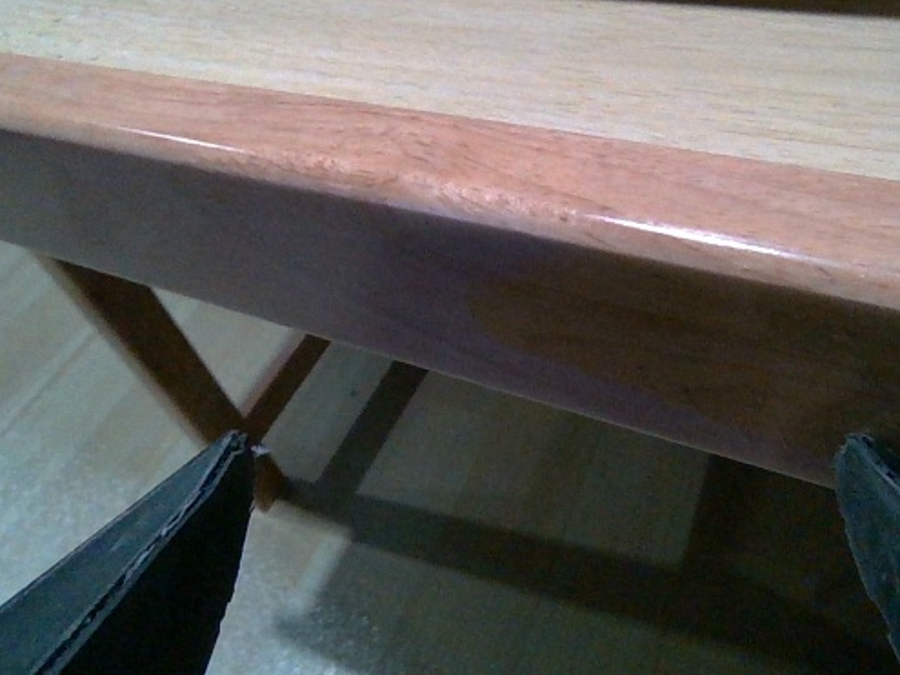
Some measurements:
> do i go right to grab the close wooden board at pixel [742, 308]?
Yes
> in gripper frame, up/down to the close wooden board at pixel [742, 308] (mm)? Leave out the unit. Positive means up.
+23
